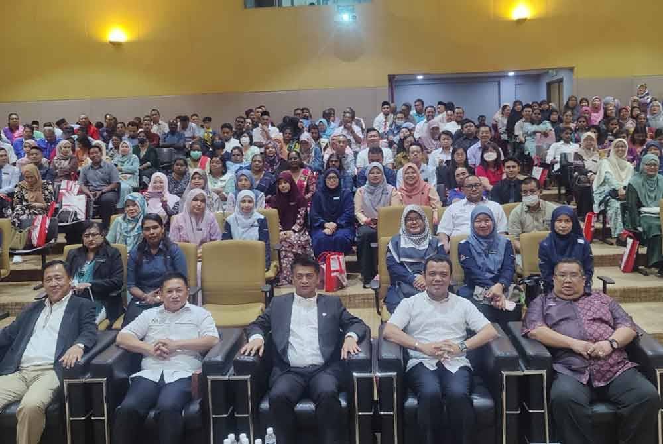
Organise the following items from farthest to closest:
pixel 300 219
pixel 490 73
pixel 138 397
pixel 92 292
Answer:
pixel 490 73 → pixel 300 219 → pixel 92 292 → pixel 138 397

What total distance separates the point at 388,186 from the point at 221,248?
1.92 meters

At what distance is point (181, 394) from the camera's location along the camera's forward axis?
305 centimetres

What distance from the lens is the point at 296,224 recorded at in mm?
5535

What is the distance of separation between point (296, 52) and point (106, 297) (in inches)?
315

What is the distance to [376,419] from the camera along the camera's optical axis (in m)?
3.07

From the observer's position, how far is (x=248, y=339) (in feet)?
10.6

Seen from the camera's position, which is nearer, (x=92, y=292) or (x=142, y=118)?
(x=92, y=292)

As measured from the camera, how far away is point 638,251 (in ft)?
17.7

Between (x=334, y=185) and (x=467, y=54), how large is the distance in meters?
6.56

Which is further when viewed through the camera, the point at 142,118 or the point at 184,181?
the point at 142,118

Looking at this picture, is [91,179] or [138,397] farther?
[91,179]

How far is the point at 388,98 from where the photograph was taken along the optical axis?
11242 millimetres

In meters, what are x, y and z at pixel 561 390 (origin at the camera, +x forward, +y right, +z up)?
(2.92, 1.11, -0.82)

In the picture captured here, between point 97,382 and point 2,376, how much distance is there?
2.13 feet

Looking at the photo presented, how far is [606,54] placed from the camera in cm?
1078

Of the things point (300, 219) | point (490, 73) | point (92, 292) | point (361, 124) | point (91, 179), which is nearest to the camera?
point (92, 292)

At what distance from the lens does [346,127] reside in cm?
841

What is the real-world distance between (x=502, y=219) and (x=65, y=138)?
21.8 feet

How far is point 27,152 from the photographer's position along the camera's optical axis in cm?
748

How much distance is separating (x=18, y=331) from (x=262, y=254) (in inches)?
63.3

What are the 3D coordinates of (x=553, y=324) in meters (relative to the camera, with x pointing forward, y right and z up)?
(3.24, 1.20, -0.55)

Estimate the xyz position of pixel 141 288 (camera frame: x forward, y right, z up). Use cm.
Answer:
(410, -129, -45)
